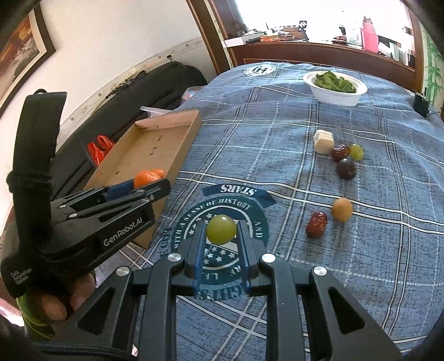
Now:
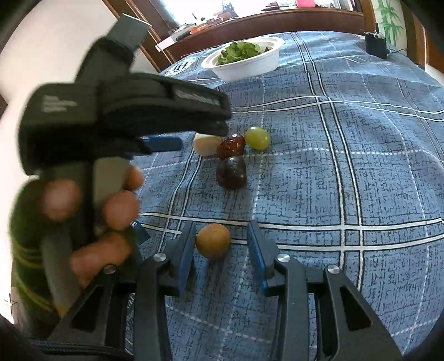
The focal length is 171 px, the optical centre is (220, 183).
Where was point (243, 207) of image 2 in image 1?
[352, 191]
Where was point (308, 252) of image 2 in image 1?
[387, 222]
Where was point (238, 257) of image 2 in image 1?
[352, 222]
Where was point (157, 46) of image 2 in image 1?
[223, 42]
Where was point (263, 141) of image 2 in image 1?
[360, 155]
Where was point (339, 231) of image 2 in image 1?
[399, 213]
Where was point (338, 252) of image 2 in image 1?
[400, 224]
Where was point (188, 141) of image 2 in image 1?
[299, 138]
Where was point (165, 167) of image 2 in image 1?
[280, 151]
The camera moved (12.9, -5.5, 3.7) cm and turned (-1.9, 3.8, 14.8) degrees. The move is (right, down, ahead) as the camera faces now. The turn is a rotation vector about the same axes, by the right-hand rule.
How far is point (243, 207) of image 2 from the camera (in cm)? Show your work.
In image 1: (352, 191)
Lens distortion: too large to triangulate
Depth by eye: about 13.8 cm
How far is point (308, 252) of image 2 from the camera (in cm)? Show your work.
In image 1: (387, 222)
Lens distortion: too large to triangulate
Depth by eye: about 9.7 cm
